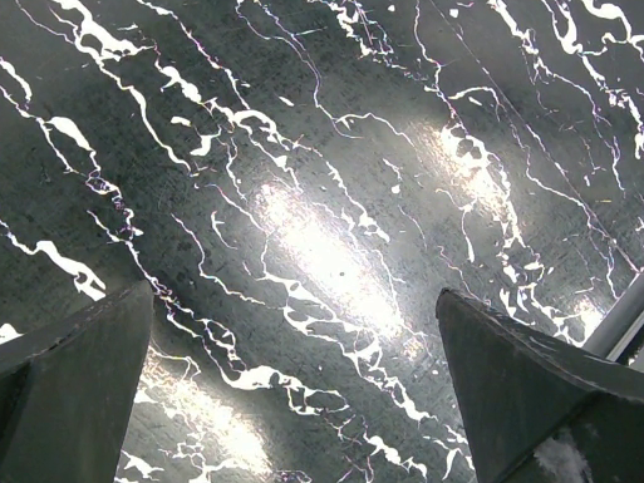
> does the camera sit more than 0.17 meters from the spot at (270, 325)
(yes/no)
yes
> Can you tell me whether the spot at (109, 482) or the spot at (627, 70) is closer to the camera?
the spot at (109, 482)
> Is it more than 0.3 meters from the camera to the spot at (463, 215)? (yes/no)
yes
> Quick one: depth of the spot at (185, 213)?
0.302 meters
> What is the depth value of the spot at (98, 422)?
0.108 meters
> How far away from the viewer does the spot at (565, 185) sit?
0.383 meters
